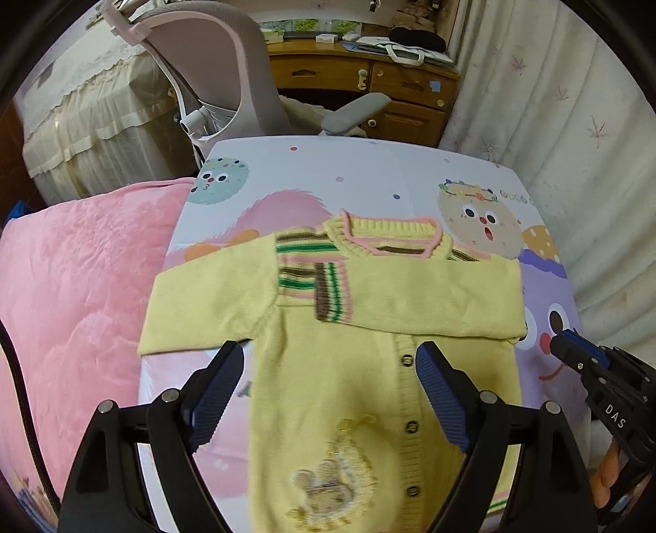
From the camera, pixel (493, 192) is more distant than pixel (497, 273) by 10 cm.
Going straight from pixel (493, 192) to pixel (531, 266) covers 17 cm.
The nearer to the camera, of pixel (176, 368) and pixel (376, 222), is pixel (176, 368).
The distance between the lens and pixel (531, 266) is 32 cm.
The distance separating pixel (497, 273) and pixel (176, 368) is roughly 42 cm.
